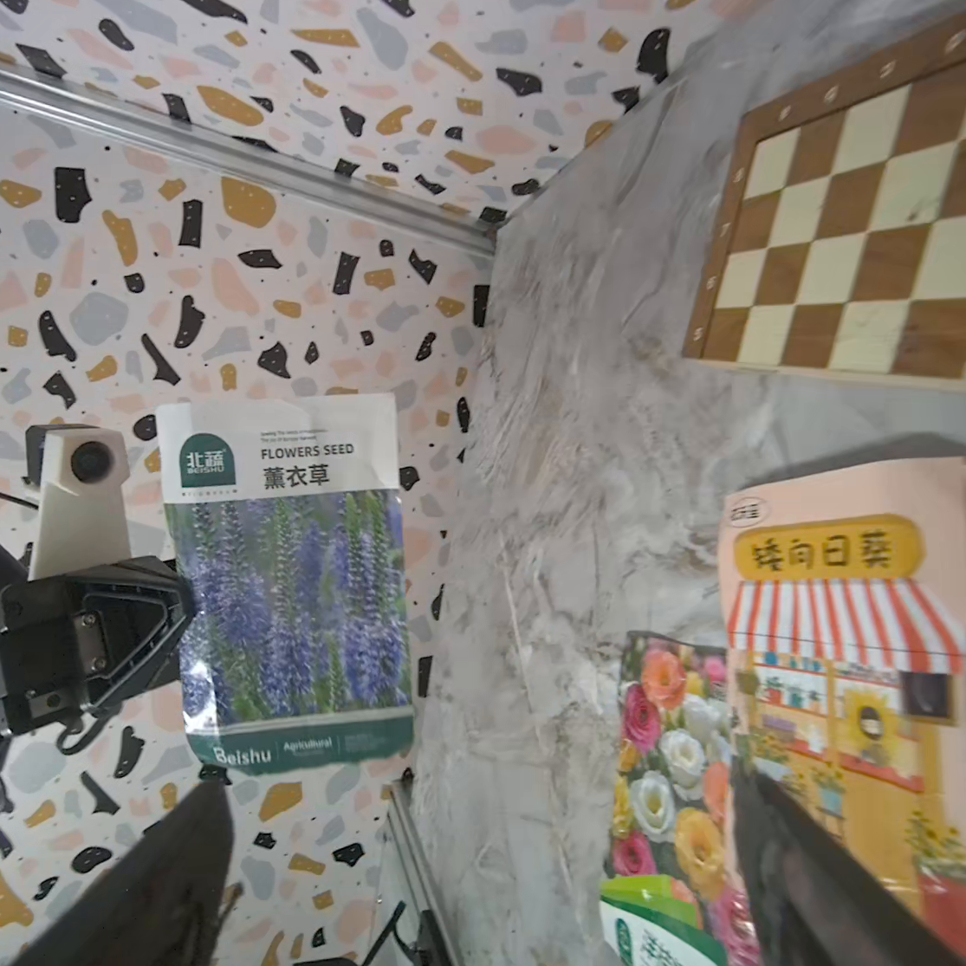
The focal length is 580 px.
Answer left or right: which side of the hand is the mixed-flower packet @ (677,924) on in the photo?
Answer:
right
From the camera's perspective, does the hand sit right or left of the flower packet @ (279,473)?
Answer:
right
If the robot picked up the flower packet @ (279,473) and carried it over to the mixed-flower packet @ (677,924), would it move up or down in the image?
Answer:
down
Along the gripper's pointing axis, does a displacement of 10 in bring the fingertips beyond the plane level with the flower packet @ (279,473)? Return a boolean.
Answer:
true
